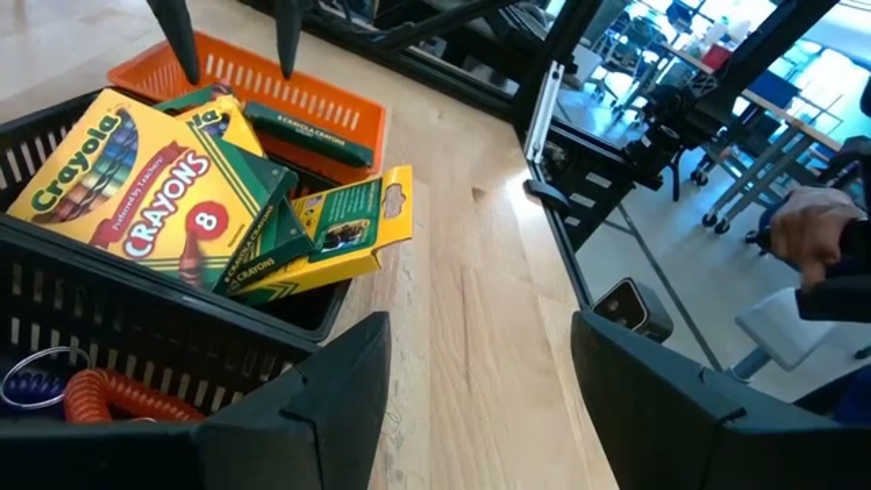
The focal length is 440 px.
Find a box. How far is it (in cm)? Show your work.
Pixel: (143, 188)
Edge pixels: (56, 150), (255, 239)
Span in pixels = sqrt((255 - 56)^2 + (239 - 150)^2) = 218 px
Real span ≈ 9.6 cm
Distance from the camera = focal length * real span / span in pixels = 440 * 9.6 / 218 = 19.4 cm
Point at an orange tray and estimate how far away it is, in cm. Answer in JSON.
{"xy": [313, 101], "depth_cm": 34.7}
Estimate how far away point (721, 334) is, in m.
2.34
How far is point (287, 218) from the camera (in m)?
0.20
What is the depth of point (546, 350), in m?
0.31
